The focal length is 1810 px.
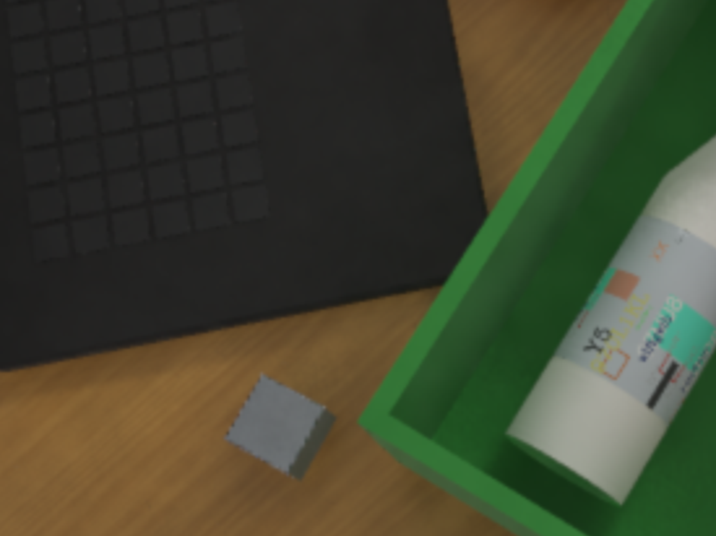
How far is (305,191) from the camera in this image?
0.87 m

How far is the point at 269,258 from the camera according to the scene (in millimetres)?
862

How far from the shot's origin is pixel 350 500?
0.84 meters

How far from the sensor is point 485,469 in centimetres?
83.2

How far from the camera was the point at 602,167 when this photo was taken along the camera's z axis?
857mm

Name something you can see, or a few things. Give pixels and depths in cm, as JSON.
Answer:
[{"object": "bottle", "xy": [675, 284], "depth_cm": 77.8}]
